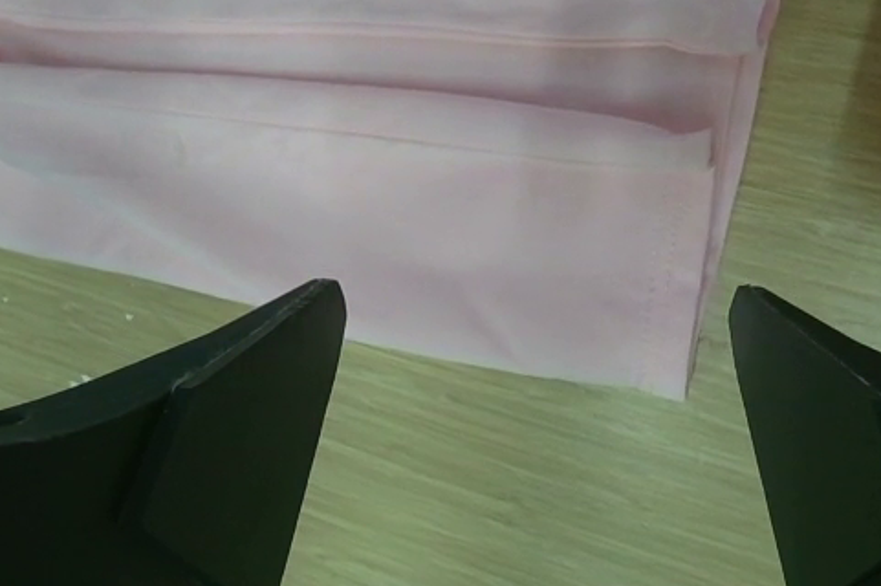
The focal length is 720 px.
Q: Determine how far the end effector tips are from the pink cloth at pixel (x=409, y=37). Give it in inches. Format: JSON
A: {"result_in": 6.7}
